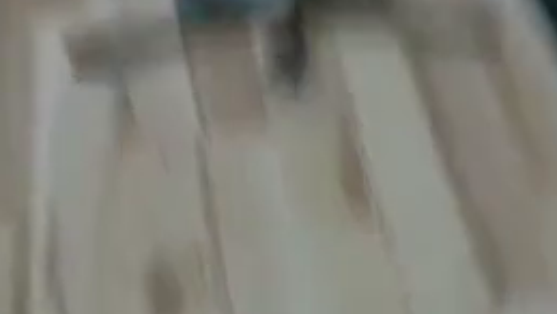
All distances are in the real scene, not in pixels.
Query: What is the direct line distance between the spot at x=291, y=177 and the spot at x=177, y=149?
Result: 6.5 centimetres
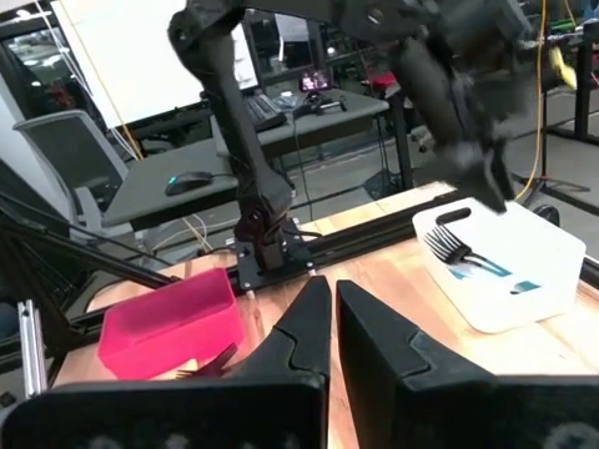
Query: What is the direct line distance between the spot at x=477, y=275 and the spot at x=426, y=101?
Result: 25.3 centimetres
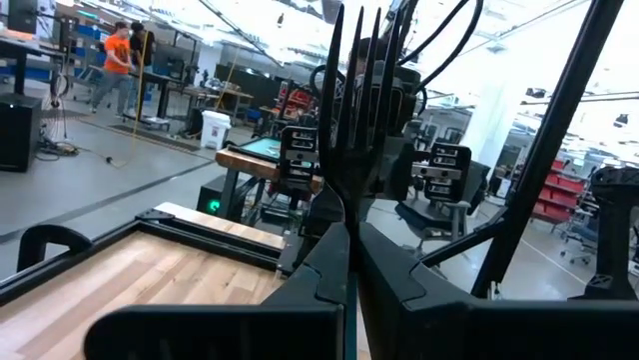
Query: What is the direct line distance between the spot at x=267, y=92 and the spot at x=337, y=276?
Result: 545.4 centimetres
